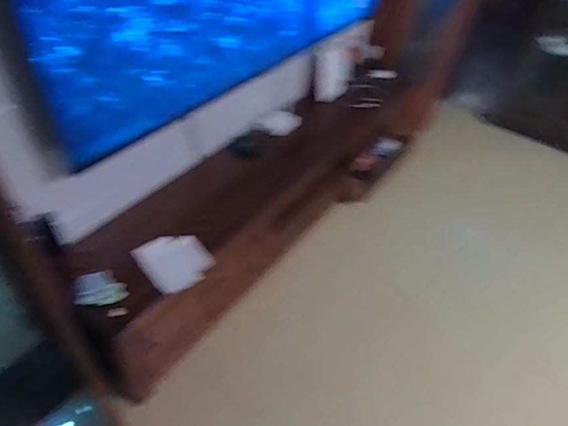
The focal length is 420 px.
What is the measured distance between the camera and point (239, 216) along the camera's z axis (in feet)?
5.167

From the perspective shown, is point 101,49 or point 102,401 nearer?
point 101,49

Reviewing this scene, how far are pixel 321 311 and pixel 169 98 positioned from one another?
1.047 meters

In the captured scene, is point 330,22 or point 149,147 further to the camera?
point 330,22

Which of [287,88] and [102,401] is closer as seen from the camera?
[102,401]

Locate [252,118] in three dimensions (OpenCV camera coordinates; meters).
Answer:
(-0.135, -0.408, 1.817)

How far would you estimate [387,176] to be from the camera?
237.6cm

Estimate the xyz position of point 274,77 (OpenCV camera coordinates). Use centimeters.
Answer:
(-4.1, -56.0, 174.0)

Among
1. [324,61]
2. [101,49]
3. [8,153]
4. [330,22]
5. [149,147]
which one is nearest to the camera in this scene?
[101,49]

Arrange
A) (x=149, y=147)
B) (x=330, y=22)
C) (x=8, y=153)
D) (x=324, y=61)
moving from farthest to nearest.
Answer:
(x=324, y=61) > (x=330, y=22) > (x=149, y=147) > (x=8, y=153)

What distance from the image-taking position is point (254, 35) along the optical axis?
4.723 ft

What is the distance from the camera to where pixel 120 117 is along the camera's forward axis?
3.828 feet

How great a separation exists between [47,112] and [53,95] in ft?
0.258

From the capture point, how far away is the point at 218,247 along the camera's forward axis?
4.828 ft

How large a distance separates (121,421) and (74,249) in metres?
0.661

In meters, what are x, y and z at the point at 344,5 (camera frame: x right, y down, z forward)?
(0.261, -0.889, 1.810)

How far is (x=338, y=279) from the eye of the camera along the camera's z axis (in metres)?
1.785

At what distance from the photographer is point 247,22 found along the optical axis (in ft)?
4.478

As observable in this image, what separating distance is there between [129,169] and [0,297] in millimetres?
933

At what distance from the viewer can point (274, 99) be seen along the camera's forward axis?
1.861m

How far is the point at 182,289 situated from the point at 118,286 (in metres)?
0.185

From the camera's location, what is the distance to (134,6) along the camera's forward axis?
0.994 metres

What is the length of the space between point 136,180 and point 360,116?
4.177 ft
